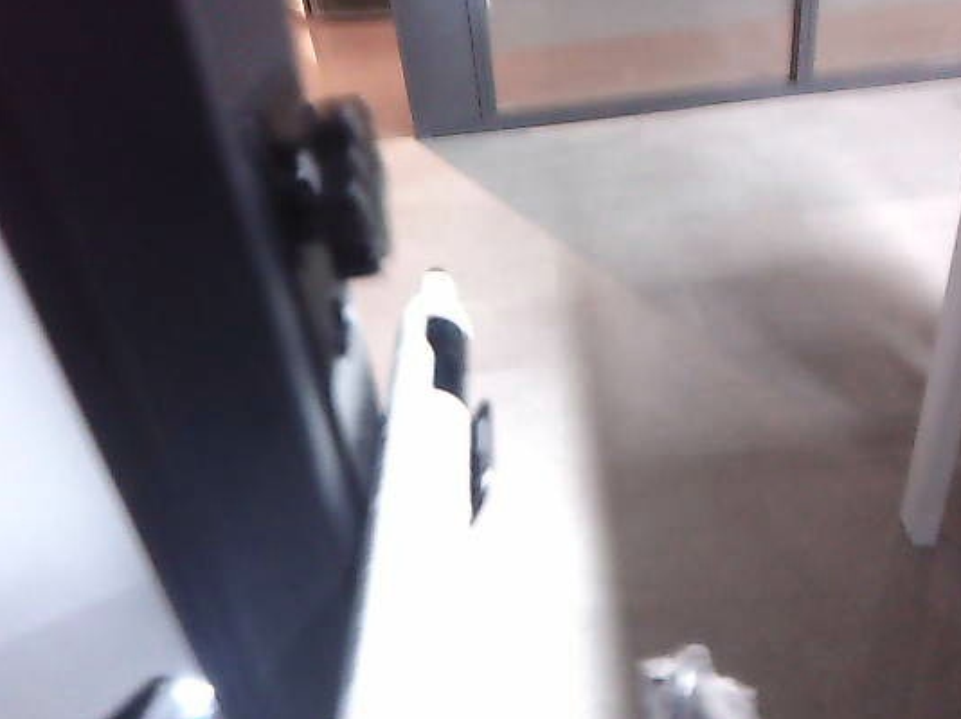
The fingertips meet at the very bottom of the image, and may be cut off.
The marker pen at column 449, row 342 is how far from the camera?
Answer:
~166 millimeters
